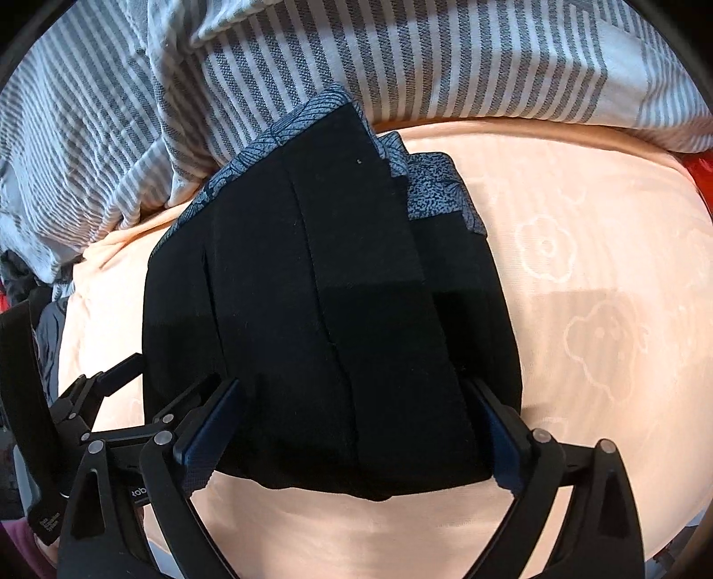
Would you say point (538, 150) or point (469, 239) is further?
point (538, 150)

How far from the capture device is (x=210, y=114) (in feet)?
0.520

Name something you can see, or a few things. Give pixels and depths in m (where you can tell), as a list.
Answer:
- pants (321, 312)
- peach blanket (579, 267): 0.131 m
- patterned band (432, 196)

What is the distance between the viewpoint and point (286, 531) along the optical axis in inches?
5.57

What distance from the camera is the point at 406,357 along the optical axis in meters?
0.085

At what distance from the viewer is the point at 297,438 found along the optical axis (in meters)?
0.095

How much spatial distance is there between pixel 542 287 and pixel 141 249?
39.3cm

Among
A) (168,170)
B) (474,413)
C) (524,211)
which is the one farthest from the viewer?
(168,170)

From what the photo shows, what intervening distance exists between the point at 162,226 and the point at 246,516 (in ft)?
0.998

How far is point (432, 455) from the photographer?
0.077 m

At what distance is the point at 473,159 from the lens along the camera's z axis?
0.170m

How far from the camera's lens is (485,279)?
0.340 feet

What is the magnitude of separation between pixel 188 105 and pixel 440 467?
26.8 cm

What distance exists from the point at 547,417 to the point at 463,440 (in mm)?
89

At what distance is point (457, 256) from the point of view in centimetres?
10.4

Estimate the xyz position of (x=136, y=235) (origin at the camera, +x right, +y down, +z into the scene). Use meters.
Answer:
(-0.273, -0.083, 0.258)

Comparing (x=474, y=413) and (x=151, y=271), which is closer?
(x=474, y=413)

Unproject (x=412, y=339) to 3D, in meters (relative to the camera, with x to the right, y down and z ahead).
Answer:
(0.018, 0.012, 0.086)
